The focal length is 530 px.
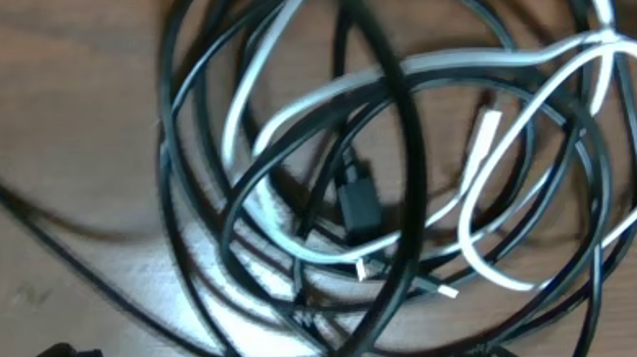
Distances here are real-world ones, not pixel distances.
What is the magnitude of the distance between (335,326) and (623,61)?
14.4 cm

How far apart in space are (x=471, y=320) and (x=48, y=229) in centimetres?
17.1

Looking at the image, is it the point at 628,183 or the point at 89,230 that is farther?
the point at 628,183

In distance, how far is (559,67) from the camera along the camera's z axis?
0.19 m

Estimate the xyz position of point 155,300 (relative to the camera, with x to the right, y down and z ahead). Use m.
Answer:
(-0.063, 0.047, 0.200)

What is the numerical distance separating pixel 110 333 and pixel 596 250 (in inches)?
7.57

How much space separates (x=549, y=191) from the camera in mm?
202

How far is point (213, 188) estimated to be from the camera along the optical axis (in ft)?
0.62

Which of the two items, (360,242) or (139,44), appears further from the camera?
(360,242)

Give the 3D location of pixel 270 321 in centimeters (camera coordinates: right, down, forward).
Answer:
(-1.9, 5.7, 21.0)

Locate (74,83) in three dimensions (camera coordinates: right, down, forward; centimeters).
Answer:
(-8.1, -3.1, 17.1)

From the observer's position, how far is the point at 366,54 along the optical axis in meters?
0.18

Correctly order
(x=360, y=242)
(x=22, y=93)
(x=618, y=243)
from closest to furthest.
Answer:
(x=22, y=93), (x=360, y=242), (x=618, y=243)

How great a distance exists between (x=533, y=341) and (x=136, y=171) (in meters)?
0.18

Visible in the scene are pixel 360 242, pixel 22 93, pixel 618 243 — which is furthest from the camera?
pixel 618 243

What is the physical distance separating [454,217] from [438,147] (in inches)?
1.16

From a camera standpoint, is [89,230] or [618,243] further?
[618,243]

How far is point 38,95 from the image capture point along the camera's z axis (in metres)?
0.17

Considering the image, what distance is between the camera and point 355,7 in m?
0.17

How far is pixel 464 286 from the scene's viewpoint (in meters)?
0.22

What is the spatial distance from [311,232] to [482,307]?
0.269 ft

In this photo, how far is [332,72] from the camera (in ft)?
0.60

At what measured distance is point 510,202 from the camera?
8.04 inches
